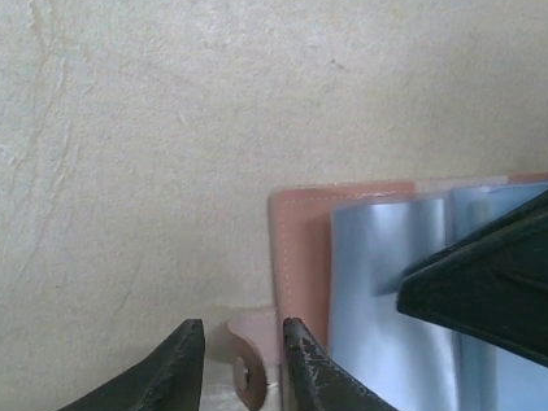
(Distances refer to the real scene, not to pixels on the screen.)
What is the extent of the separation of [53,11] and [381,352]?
0.165m

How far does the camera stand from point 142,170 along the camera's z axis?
170mm

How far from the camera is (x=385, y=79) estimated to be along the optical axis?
7.82 inches

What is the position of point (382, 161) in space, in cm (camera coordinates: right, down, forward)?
(4.2, -1.7, 19.8)

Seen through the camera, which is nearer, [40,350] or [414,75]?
[40,350]

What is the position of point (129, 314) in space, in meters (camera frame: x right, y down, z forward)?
(-0.049, 0.037, 0.168)

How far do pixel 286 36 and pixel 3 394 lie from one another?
0.508ft

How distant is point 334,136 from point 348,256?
4.5 centimetres

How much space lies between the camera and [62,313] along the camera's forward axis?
161 millimetres

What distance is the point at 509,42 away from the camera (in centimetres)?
21.7

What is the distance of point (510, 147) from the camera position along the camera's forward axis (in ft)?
0.709

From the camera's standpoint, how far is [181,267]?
0.569 feet

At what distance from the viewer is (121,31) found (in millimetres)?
170

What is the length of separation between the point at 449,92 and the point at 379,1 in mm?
45

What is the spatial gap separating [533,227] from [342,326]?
75 mm

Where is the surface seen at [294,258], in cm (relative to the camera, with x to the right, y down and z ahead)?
(0.7, 2.0, 18.6)

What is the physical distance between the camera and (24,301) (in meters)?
0.158

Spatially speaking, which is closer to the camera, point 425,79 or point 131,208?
point 131,208

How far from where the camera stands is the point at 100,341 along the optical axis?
0.540 ft
